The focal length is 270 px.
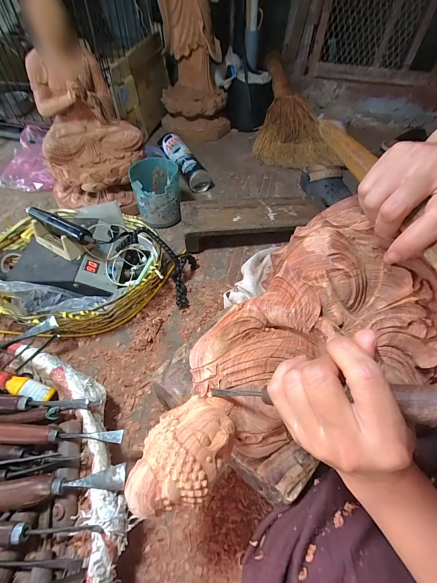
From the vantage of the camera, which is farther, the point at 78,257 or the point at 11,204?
the point at 11,204

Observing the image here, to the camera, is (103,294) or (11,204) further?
(11,204)

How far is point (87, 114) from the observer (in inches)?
22.18

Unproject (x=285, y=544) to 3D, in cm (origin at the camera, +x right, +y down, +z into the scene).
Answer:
(5.8, 21.8, 23.3)

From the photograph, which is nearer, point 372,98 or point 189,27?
point 189,27

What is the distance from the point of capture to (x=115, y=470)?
29.3cm

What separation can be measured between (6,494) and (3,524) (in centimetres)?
2.4

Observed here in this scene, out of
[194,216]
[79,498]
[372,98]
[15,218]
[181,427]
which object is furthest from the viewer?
[372,98]

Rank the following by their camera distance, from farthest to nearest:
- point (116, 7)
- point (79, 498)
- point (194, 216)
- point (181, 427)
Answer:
1. point (116, 7)
2. point (194, 216)
3. point (79, 498)
4. point (181, 427)

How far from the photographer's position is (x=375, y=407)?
140 mm

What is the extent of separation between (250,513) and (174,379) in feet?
0.615

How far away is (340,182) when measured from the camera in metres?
0.674

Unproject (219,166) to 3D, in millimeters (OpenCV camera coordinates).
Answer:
(2, -378, 817)

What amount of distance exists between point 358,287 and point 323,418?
15.7cm

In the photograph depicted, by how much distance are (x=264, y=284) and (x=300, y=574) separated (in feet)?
0.969

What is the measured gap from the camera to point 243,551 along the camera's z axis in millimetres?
307

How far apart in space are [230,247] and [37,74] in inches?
19.31

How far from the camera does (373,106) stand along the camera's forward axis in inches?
40.41

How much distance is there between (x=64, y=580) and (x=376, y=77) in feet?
4.833

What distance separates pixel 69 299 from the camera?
43.8 centimetres

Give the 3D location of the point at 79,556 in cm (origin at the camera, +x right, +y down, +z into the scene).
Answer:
(-13.5, 25.8, 26.2)

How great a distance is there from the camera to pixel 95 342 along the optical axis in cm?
45.8

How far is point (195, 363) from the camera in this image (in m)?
0.275
